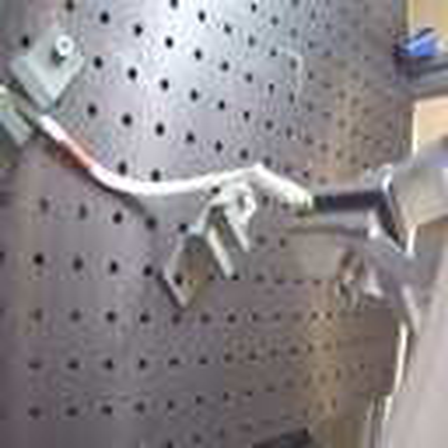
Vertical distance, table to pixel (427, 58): 2.2 centimeters.
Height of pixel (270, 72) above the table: 0.0 centimeters.
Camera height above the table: 22.7 centimeters.
